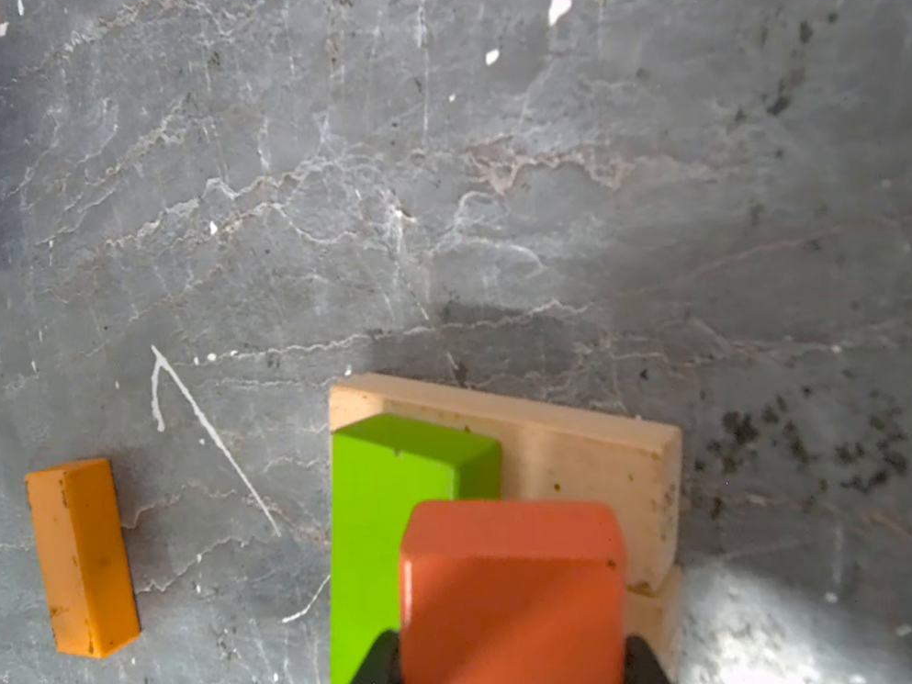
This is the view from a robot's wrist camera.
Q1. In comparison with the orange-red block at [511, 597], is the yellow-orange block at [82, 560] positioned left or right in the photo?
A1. left

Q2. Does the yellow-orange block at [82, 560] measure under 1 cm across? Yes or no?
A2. No

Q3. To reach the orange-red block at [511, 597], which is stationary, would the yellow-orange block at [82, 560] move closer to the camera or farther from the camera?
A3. closer

